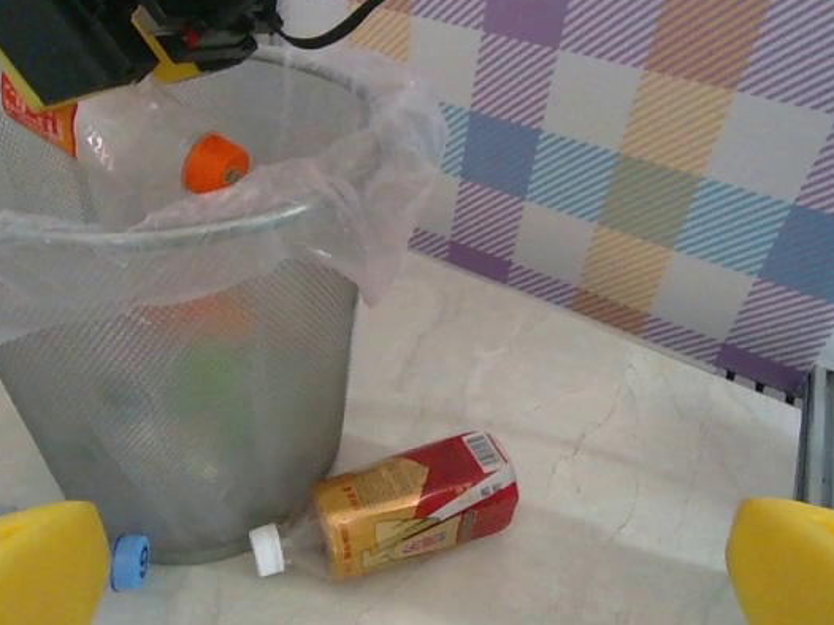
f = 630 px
How distant is the red-and-gold-labelled bottle at <413, 502> from the gripper fingertips?
(A) 25 inches (B) 13 inches
Answer: (B) 13 inches
